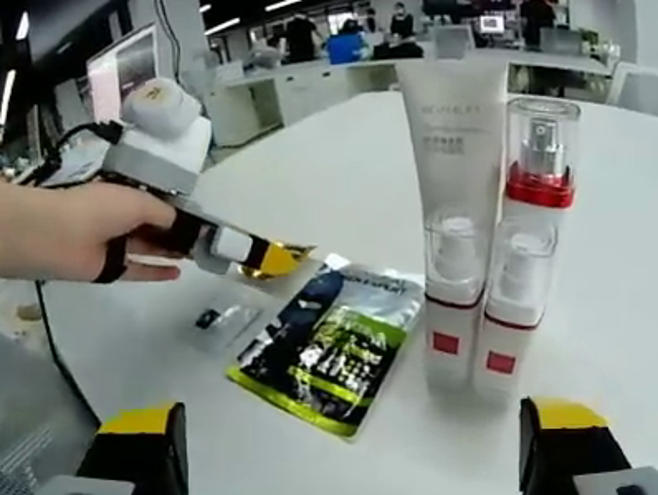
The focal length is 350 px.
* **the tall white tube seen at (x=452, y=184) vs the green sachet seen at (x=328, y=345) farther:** green sachet
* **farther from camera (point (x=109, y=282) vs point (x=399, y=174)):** point (x=399, y=174)
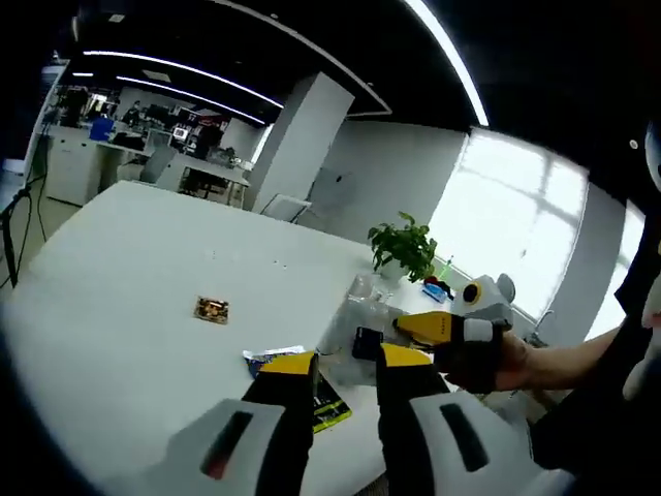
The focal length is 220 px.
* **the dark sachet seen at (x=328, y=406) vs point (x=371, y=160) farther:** point (x=371, y=160)
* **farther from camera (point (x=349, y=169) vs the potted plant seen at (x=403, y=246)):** point (x=349, y=169)
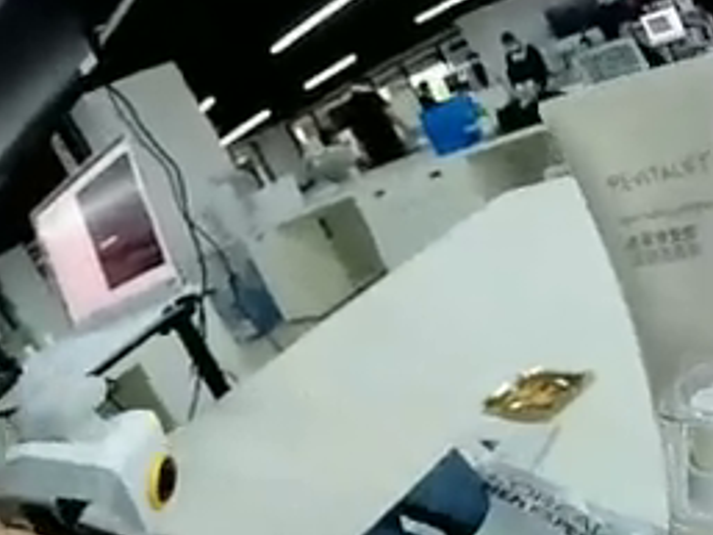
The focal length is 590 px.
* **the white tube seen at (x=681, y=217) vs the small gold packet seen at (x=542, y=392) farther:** small gold packet
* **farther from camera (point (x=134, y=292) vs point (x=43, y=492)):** point (x=134, y=292)
